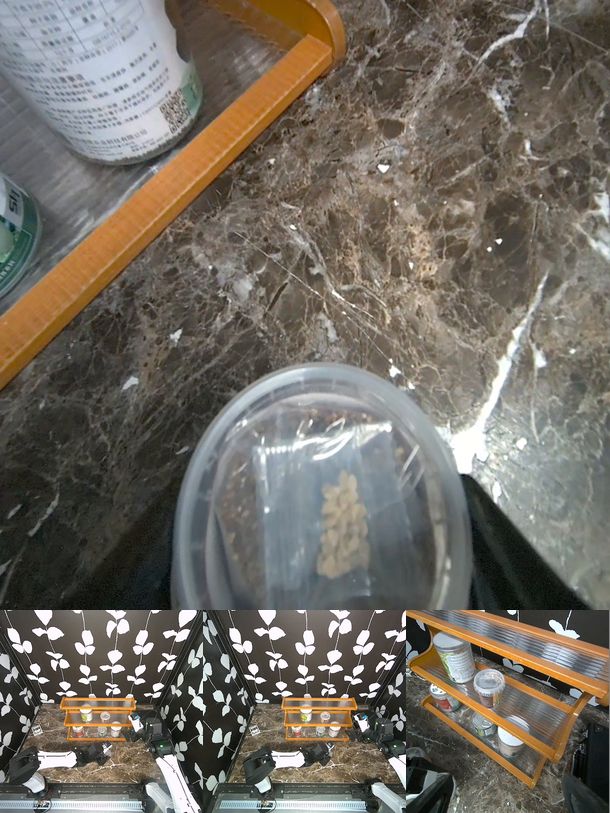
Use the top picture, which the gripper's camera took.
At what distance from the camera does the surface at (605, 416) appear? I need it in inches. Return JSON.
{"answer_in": 6.3}
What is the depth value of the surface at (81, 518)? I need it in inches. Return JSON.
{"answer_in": 6.1}
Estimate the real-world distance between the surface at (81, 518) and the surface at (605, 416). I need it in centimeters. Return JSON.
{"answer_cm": 24.5}
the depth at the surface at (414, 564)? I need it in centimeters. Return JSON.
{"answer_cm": 7.4}
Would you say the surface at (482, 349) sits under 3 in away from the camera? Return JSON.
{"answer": false}
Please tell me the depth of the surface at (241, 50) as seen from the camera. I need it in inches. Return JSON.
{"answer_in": 9.2}
